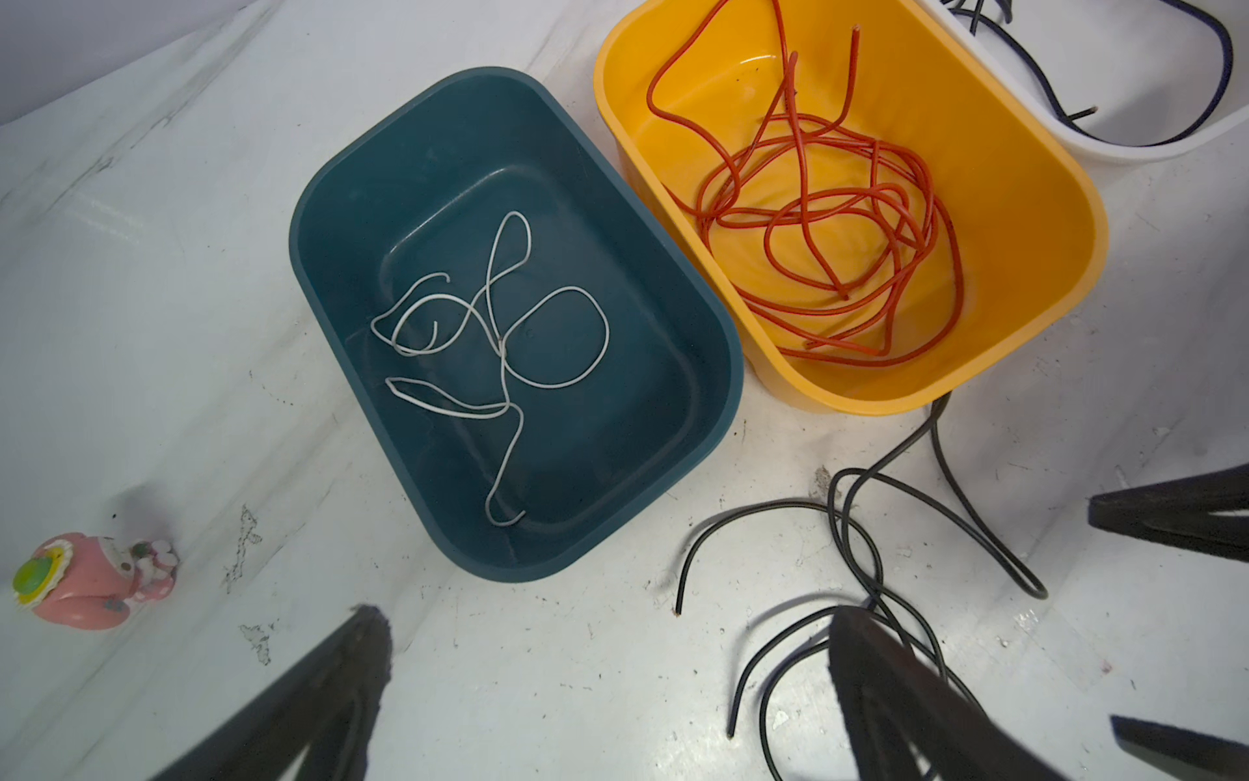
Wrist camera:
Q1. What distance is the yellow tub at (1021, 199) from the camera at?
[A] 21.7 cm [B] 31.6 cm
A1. [A]

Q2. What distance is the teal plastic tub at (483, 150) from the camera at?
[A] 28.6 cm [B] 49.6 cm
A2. [A]

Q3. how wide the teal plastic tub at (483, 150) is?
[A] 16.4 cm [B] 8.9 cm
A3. [A]

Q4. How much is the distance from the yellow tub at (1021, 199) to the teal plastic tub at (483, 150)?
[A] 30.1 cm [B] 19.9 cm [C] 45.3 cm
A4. [A]

